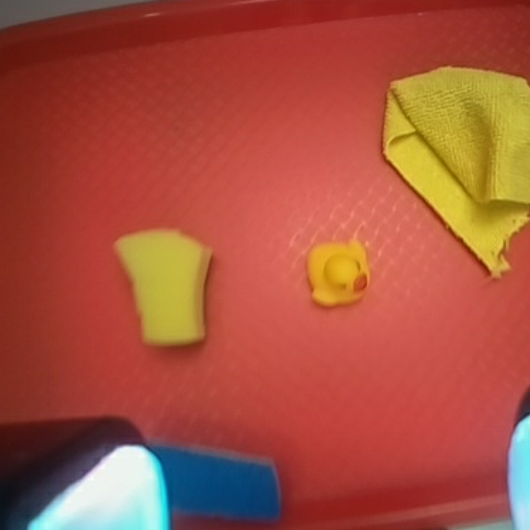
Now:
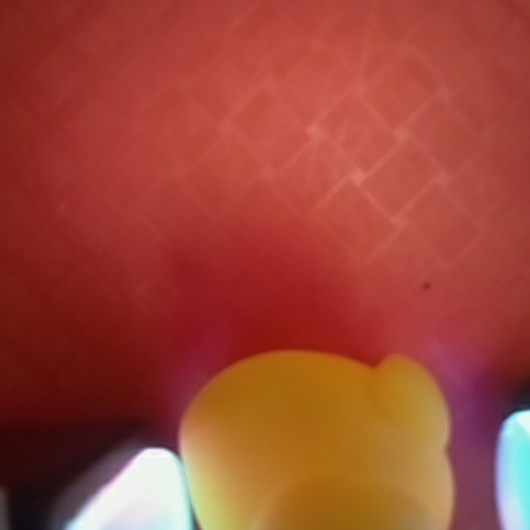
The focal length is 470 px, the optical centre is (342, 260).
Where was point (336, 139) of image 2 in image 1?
[333, 198]
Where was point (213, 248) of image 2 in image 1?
[308, 227]
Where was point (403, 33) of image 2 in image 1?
[345, 171]
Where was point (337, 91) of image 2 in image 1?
[332, 187]
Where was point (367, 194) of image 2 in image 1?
[343, 209]
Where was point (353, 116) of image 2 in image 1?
[337, 192]
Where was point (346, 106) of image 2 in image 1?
[335, 190]
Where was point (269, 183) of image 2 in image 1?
[319, 210]
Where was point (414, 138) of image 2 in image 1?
[352, 194]
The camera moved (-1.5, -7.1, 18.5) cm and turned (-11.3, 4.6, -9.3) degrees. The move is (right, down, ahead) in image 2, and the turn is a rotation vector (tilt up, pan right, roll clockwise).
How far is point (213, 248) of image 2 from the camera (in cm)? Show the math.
Match in image 1: (308, 227)
Lens distortion: small
Without the rotation = (308, 227) rotated by (11.3, -4.6, 9.3) degrees = (282, 122)
Parallax in y = 122 - 248 = -126 px
Pixels from centre = 122 - 260 = -138 px
Depth = (focal length * move down - pixels from centre * move ahead) / parallax = (470 * (-7.1) - (-138) * 18.5) / (-126) = (-3337 - (-2553)) / (-126) = -784 / (-126) = 6.2 cm
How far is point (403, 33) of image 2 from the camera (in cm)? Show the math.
Match in image 1: (345, 171)
Lens distortion: small
Without the rotation = (345, 171) rotated by (11.3, -4.6, 9.3) degrees = (329, 69)
Parallax in x = 329 - 403 = -74 px
Pixels from centre = 329 - 342 = -13 px
Depth = (focal length * move right - pixels from centre * move ahead) / parallax = (470 * (-1.5) - (-13) * 18.5) / (-74) = (-705 - (-240.5)) / (-74) = -464.5 / (-74) = 6.3 cm
